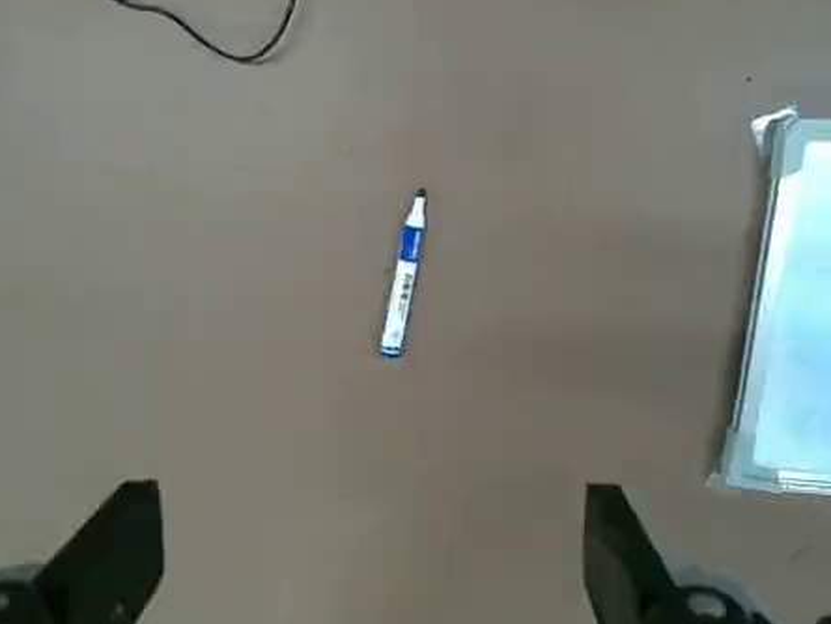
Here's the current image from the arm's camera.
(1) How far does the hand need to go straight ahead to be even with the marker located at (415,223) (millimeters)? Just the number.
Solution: 418
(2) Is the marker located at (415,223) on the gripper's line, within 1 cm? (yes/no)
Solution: No.
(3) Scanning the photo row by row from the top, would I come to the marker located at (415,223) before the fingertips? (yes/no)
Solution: Yes.
